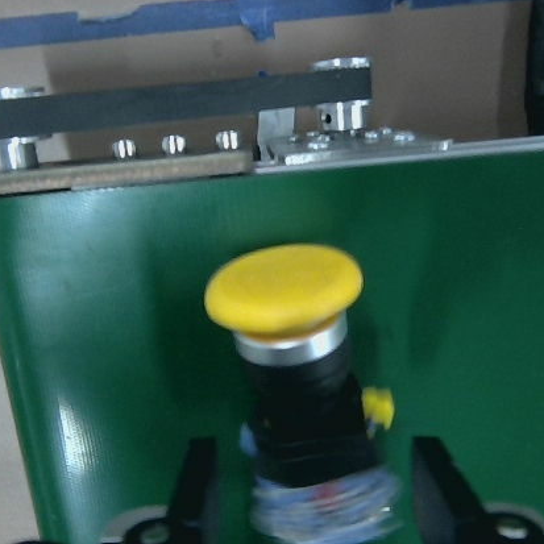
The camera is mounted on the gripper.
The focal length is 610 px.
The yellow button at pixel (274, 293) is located 0.05 m from the end effector's fingertips.
